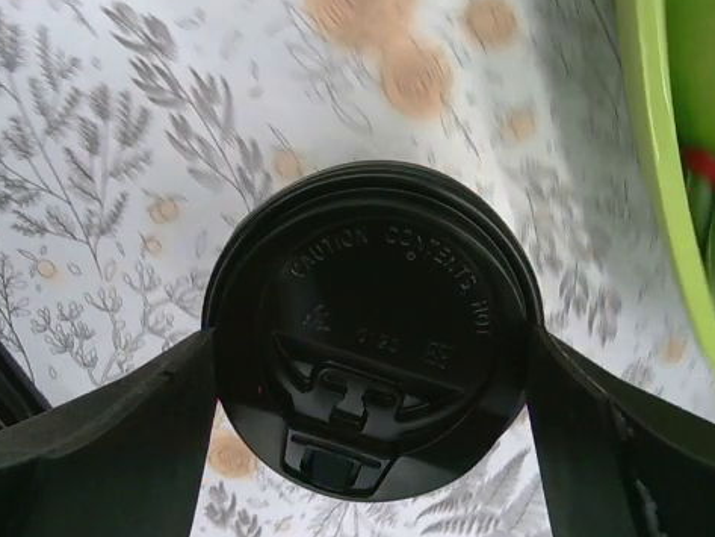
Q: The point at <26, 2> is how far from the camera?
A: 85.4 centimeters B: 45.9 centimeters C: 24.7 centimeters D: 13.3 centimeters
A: C
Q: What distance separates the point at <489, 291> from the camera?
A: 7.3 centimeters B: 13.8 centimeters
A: B
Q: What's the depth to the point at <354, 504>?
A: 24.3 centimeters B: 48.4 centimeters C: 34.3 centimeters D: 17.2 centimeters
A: C
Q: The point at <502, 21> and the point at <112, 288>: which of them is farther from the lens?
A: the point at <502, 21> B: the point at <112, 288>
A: B
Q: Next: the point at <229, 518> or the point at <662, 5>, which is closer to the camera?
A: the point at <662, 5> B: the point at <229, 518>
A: A
